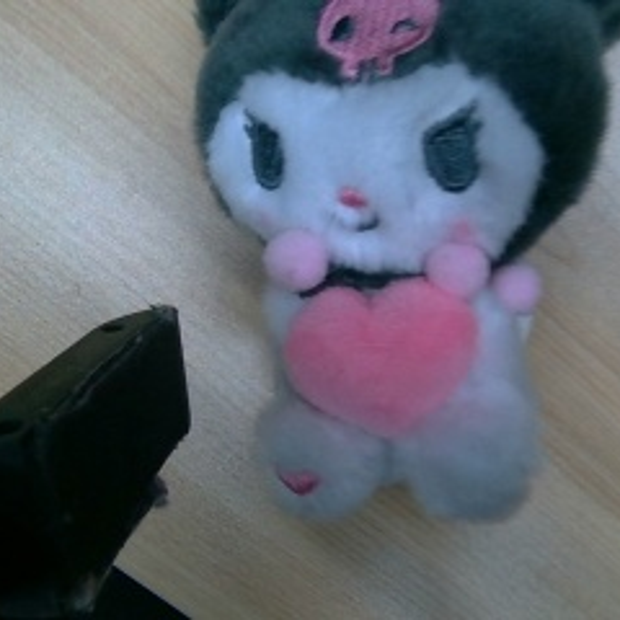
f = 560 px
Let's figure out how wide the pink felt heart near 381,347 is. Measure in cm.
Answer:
2.8 cm
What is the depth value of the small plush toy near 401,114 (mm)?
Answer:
84 mm
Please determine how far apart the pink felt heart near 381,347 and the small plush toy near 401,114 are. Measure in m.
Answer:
0.036 m
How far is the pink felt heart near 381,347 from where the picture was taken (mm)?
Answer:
91 mm
